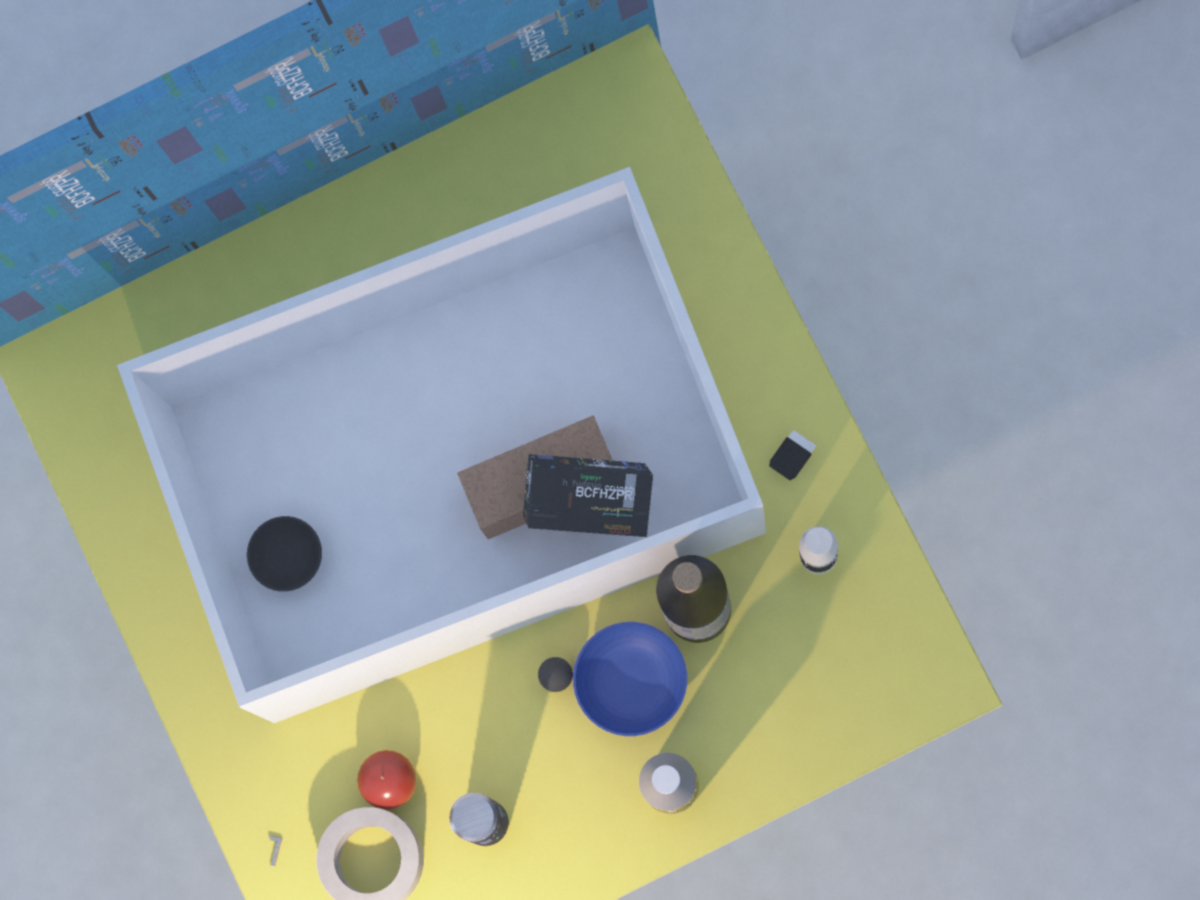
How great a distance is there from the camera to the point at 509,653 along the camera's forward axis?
3.562 meters

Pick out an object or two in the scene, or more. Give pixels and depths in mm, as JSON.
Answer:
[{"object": "bottle", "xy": [694, 598], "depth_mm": 3320}]

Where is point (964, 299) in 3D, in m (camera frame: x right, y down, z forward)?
(0.513, -0.212, 4.409)

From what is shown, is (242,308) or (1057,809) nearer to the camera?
(242,308)

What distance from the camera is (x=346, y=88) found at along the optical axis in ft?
11.112

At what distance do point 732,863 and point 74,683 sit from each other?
957 mm

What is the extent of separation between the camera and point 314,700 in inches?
138.31

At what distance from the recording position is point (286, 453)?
11.861ft

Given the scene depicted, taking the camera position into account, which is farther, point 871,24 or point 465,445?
point 871,24

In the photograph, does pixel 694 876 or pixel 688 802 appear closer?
pixel 688 802

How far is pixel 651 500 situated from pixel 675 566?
234 mm

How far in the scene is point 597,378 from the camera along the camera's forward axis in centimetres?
360.4

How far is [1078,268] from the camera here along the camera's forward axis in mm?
4405

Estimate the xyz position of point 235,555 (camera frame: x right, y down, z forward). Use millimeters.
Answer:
(-419, 121, 3600)

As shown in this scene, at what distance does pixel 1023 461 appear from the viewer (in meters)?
4.365

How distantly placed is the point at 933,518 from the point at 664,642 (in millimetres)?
928

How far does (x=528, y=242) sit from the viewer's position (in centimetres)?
352.0

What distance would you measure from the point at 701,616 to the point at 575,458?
25.1cm
